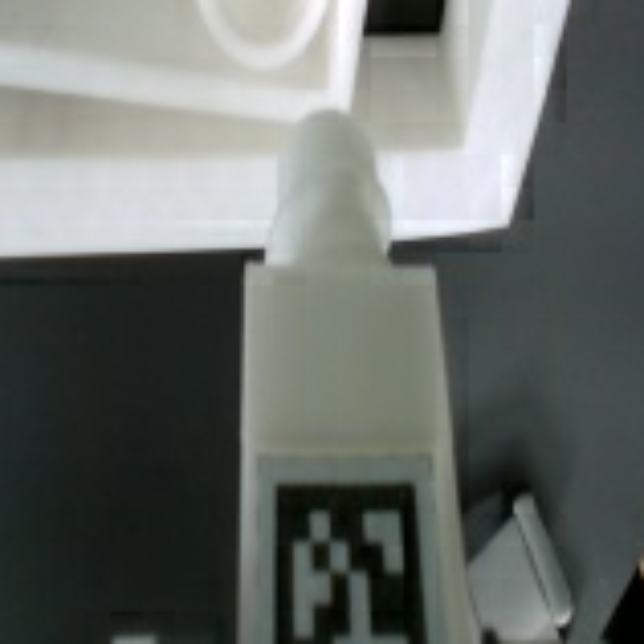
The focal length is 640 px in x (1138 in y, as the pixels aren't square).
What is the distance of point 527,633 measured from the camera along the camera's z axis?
323mm

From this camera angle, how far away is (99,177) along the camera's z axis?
172 millimetres

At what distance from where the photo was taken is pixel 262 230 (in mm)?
187

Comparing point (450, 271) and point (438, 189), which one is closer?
point (438, 189)

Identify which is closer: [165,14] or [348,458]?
[348,458]

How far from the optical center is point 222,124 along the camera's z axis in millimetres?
174

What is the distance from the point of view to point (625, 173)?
238 mm

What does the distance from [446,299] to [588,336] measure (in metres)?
0.068

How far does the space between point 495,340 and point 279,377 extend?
0.670 feet

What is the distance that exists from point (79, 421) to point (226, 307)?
7.2 cm

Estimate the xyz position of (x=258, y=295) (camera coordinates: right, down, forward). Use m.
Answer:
(-0.009, -0.002, 0.088)

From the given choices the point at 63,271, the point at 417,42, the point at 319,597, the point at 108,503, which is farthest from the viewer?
the point at 108,503

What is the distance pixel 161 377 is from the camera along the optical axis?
0.258m

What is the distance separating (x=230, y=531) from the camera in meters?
0.315

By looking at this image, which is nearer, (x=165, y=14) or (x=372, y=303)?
(x=372, y=303)

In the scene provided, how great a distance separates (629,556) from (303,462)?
13.89 inches

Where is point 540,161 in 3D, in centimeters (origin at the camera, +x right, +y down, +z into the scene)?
(7.7, -3.2, 23.0)

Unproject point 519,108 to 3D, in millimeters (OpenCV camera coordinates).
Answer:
(54, -33, 178)

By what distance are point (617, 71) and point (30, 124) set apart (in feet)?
0.596

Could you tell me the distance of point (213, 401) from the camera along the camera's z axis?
0.269 metres

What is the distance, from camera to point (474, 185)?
0.189 metres

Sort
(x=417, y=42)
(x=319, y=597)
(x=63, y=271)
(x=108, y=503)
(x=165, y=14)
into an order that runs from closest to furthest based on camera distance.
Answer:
(x=319, y=597) < (x=165, y=14) < (x=417, y=42) < (x=63, y=271) < (x=108, y=503)

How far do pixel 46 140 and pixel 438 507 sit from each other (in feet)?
0.428
